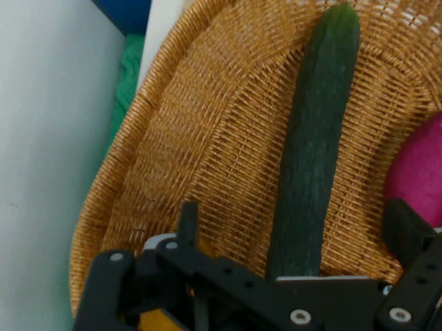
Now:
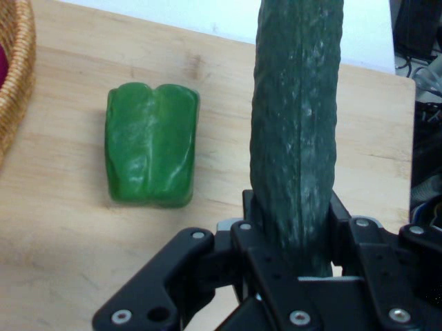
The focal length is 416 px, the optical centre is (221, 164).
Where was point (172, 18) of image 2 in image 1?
out of view
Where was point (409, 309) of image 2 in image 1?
on the gripper
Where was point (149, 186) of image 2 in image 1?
out of view
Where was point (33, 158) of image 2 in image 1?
out of view
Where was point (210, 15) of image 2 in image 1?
out of view
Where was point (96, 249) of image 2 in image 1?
out of view
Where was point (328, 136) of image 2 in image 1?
moved
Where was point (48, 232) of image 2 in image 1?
out of view
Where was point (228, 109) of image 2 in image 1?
out of view
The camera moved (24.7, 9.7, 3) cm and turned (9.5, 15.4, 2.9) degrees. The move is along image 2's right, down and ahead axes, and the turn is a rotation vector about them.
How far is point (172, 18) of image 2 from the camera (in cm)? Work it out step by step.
Match in image 1: out of view, so can't triangulate
Depth: about 38.4 cm
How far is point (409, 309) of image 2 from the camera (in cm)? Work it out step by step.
Match in image 1: it moves with the camera, so can't triangulate
Depth: about 9.5 cm
